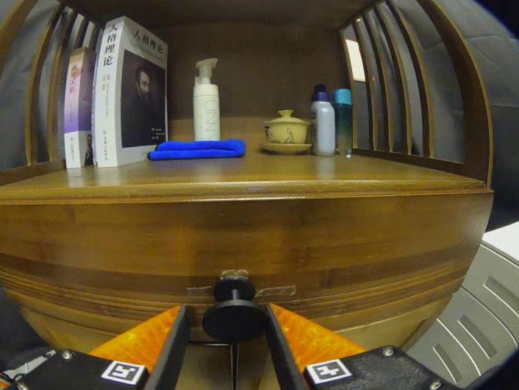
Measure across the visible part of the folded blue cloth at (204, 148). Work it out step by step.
Real span ≈ 13.5 cm
Opposite edges: (151, 151), (244, 147)
Span in pixels = √((244 - 151)² + (151 - 147)²) = 93 px
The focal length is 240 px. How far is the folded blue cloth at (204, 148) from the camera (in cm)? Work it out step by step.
Depth = focal length × real span / span in pixels = 240 × 13.5 / 93 = 34.8 cm
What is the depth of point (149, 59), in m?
0.32
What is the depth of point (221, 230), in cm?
14.8
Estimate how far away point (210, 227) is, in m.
0.15
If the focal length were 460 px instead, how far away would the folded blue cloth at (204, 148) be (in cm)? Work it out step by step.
Depth = focal length × real span / span in pixels = 460 × 13.5 / 93 = 66.8 cm
